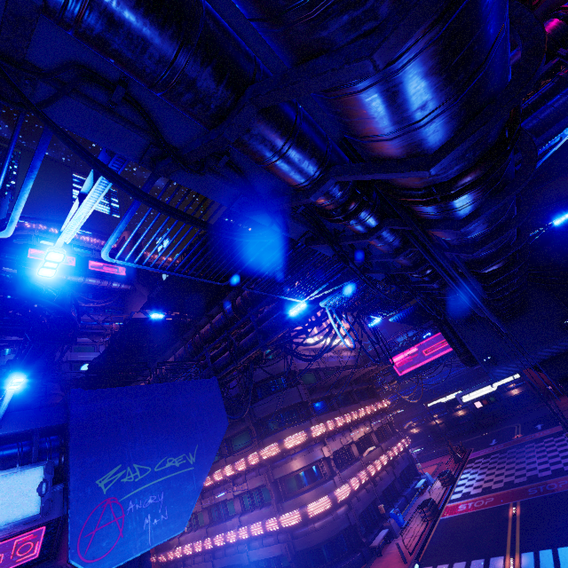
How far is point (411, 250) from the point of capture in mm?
6891

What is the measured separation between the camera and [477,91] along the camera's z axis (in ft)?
8.43

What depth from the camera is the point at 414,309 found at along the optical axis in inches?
649

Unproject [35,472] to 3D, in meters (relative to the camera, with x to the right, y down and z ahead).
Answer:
(-8.14, 6.19, 9.32)

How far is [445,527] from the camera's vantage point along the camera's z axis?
2103 centimetres

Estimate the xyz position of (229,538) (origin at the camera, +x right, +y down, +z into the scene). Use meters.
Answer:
(-4.68, 21.82, 24.38)

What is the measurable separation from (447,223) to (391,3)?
350 cm

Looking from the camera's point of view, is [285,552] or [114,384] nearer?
[285,552]

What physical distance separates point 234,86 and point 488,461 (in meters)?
42.1

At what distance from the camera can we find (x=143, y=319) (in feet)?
62.9

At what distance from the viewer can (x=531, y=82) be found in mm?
2551

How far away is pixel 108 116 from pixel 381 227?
4.39m

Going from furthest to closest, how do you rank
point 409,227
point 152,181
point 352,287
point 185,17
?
1. point 352,287
2. point 409,227
3. point 152,181
4. point 185,17

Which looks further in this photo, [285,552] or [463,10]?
[285,552]

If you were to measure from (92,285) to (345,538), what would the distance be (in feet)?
165

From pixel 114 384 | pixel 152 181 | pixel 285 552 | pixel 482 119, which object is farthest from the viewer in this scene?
pixel 114 384

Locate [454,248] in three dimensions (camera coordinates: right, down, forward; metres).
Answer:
(3.49, -0.72, 5.80)

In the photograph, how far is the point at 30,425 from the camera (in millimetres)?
10094

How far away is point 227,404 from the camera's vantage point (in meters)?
28.9

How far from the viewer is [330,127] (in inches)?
174

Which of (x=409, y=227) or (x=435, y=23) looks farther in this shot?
(x=409, y=227)

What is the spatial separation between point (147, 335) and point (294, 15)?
73.8 ft

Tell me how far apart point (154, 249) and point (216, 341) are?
1497cm
